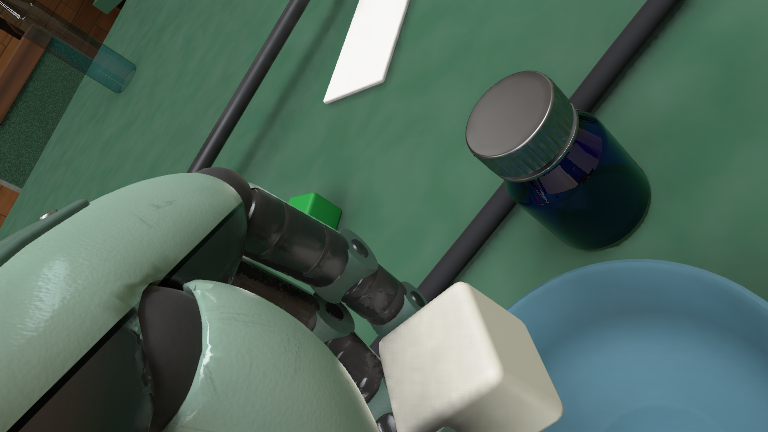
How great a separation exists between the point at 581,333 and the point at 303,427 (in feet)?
0.56

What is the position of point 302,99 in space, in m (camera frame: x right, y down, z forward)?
(-0.072, -0.103, 0.545)

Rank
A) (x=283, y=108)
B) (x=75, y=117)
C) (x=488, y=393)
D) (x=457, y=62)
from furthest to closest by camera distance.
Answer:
(x=75, y=117), (x=283, y=108), (x=457, y=62), (x=488, y=393)

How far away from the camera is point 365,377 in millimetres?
143

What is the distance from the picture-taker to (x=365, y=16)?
20.57 inches

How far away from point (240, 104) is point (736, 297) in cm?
43.4

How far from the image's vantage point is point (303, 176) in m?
0.48

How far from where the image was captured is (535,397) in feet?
0.42

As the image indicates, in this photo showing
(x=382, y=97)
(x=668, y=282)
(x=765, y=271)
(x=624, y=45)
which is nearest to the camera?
(x=668, y=282)

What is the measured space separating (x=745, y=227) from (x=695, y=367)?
0.06 metres

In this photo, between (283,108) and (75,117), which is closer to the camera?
(283,108)

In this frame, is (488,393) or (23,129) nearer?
(488,393)

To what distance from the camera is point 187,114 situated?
0.75 m

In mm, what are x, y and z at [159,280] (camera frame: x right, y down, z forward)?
(-30, 9, 83)

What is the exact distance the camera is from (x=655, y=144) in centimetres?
27.1

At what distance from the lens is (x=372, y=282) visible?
0.15m

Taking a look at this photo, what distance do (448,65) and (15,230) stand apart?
3.424 feet

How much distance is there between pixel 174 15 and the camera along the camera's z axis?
1.06 metres

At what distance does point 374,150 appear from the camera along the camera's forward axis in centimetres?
42.6

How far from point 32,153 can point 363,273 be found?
191.0 cm

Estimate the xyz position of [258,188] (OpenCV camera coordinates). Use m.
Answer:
(-0.026, -0.006, 0.127)

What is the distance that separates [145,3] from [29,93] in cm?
70.3

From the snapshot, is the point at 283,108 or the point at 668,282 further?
the point at 283,108
